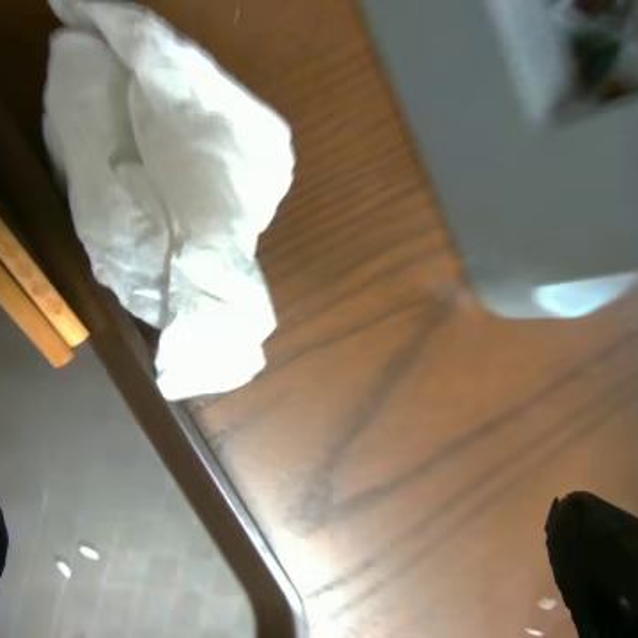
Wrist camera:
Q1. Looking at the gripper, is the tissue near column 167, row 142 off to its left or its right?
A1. Left.

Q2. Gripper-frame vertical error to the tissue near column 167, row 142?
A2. 46 mm up.

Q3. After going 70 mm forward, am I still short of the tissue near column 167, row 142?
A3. Yes.

